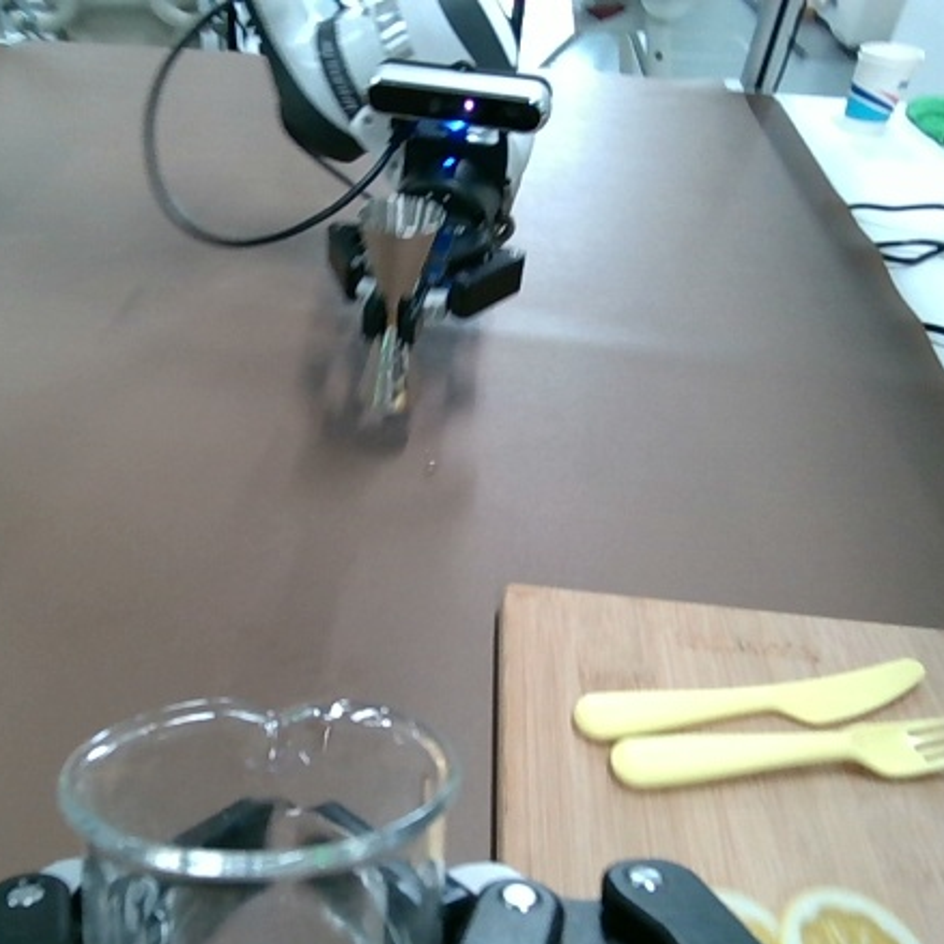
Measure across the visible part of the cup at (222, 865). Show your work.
Real size ≈ 4.9 cm
Edge pixels: (82, 865), (441, 865)
Apparent size = 441 − 82 = 359 px
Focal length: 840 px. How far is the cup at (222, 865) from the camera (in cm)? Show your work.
Distance = focal length × real size ÷ apparent size = 840 × 4.9 ÷ 359 = 11.5 cm
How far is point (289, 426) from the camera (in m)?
0.56
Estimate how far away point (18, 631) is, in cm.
42.7
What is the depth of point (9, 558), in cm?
46.5
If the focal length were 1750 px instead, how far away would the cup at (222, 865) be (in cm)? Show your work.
Distance = focal length × real size ÷ apparent size = 1750 × 4.9 ÷ 359 = 23.9 cm
